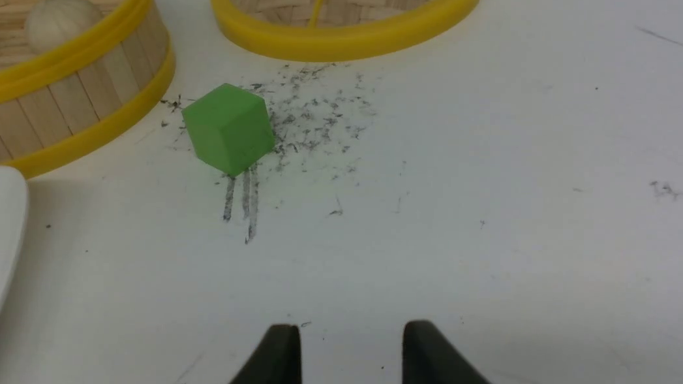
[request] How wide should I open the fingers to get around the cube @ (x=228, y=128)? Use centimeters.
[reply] Somewhere near 4.9 cm.
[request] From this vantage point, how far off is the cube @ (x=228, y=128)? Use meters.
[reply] About 0.314 m.
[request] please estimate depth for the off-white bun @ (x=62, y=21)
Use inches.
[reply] It's roughly 14.7 in from the lens.
